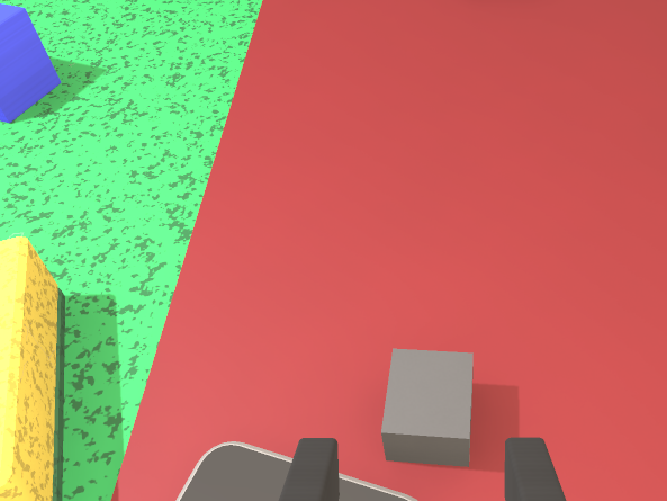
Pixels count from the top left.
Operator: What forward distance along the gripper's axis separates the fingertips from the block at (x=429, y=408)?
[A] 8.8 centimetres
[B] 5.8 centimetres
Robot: B
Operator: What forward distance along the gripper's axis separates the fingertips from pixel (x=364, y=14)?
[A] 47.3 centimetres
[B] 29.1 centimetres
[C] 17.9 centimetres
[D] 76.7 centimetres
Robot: B
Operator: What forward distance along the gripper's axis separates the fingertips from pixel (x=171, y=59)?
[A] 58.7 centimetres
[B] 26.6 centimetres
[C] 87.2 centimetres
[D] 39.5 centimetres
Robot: B
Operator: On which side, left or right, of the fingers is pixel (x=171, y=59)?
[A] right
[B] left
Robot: B
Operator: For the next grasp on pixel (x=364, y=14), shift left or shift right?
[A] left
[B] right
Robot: A
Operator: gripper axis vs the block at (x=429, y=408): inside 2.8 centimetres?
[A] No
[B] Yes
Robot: B
